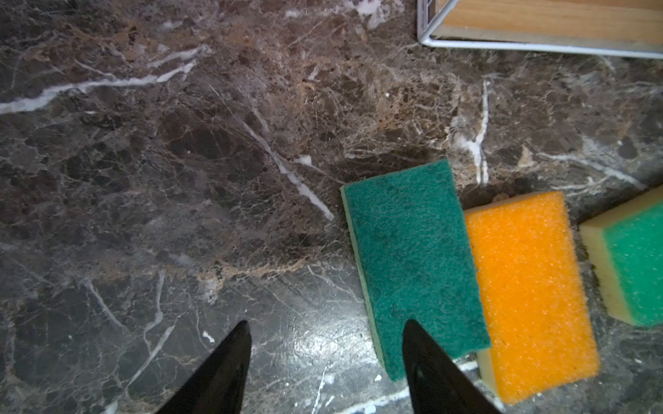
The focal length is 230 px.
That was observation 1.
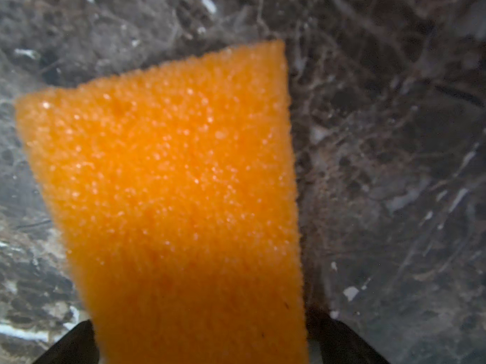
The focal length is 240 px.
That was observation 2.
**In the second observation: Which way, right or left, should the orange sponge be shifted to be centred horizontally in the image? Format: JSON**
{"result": "right"}

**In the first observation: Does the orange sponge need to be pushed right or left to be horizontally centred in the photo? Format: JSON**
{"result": "left"}

